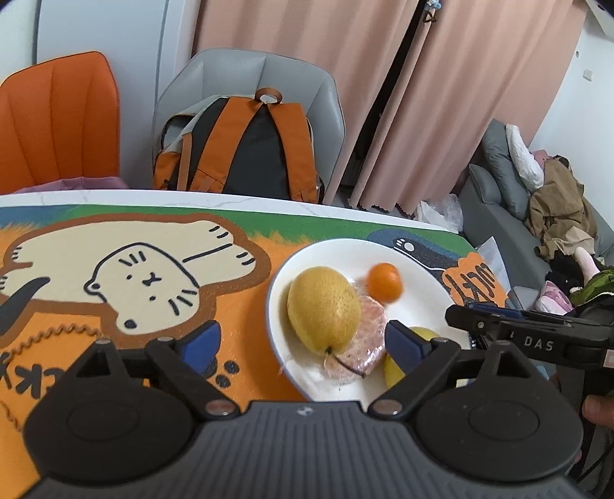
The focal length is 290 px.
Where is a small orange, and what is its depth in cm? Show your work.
Position in the image: (384, 281)
Edge pixels: (373, 298), (396, 267)
Size in pixels = √((396 - 373)² + (298 - 267)²) = 39 px
Actual size ≈ 4.0 cm
Distance = focal length · actual size / size in pixels = 290 · 4.0 / 39 = 29.7 cm
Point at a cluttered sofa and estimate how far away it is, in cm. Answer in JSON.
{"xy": [537, 207], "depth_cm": 143.9}
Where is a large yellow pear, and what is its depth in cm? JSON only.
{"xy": [322, 309], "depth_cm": 21.0}
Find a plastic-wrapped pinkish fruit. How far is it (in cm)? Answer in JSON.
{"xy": [367, 342], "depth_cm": 23.7}
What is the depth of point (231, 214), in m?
0.356
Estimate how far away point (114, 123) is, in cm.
61.4
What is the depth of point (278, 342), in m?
0.206
